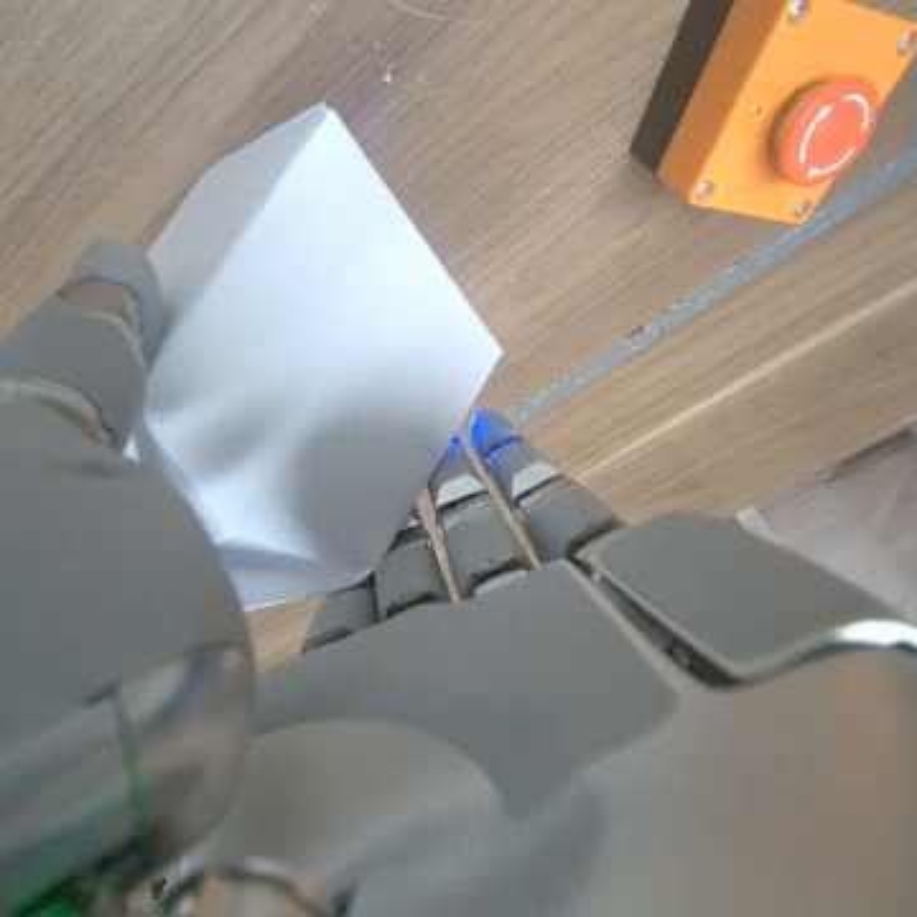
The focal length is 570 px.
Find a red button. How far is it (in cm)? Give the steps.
Pixel: (829, 115)
Endpoints: (814, 88), (841, 168)
Apparent size = √((841 − 814)² + (168 − 88)²) = 84 px
Actual size ≈ 3.4 cm
Distance from the camera = focal length × actual size ÷ apparent size = 570 × 3.4 ÷ 84 = 23.1 cm
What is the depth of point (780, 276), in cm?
37.6
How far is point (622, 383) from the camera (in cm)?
41.6
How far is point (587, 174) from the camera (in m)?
0.312
